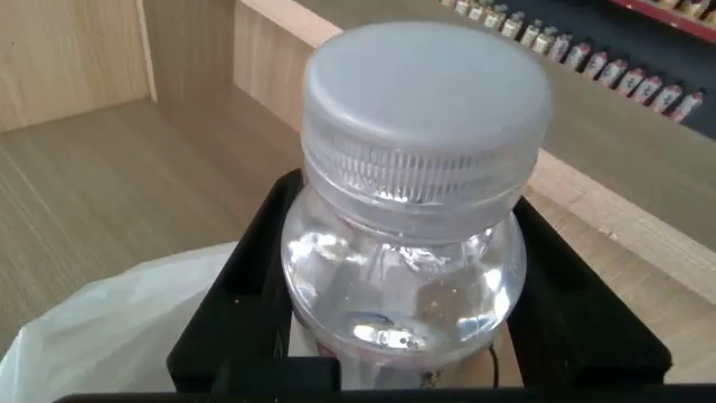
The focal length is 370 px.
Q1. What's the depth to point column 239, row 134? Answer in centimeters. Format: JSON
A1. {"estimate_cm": 51.4}

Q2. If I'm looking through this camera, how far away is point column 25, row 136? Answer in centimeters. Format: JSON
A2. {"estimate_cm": 43.7}

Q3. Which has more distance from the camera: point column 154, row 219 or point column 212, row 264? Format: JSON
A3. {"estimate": "point column 154, row 219"}

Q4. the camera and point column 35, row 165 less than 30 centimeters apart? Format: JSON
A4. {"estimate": false}

